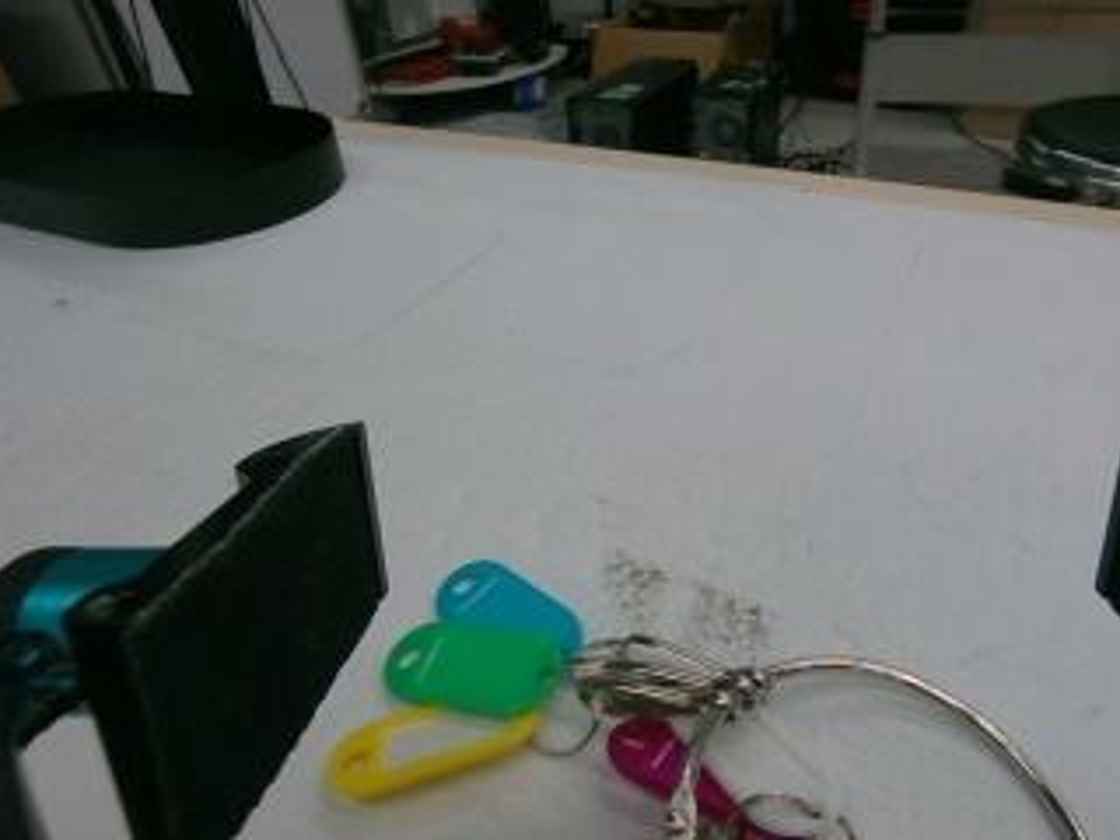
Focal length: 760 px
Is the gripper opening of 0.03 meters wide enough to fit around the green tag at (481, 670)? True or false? True
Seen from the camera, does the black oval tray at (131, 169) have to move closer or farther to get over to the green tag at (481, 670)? Closer
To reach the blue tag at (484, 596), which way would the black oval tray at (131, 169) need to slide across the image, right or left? Right
